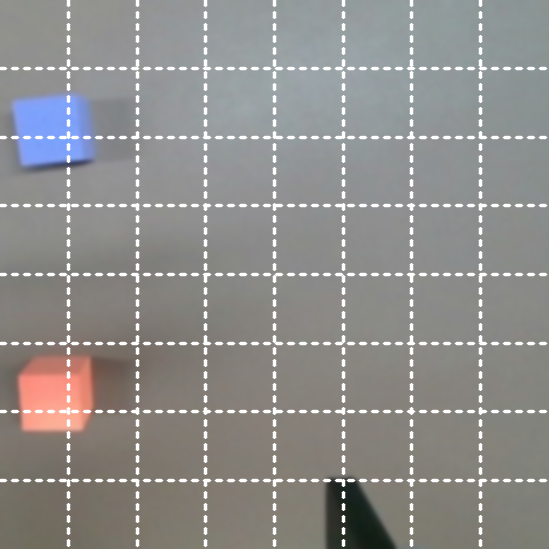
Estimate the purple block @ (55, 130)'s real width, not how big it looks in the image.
2.8 in
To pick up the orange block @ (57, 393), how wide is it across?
3.0 in
